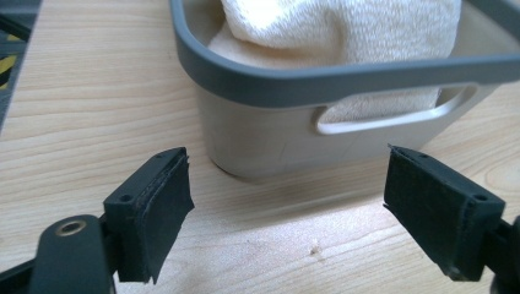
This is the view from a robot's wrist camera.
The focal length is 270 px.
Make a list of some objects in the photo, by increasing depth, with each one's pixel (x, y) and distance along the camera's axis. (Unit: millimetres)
gray plastic basket: [256, 121]; 114 mm
white towel: [280, 34]; 141 mm

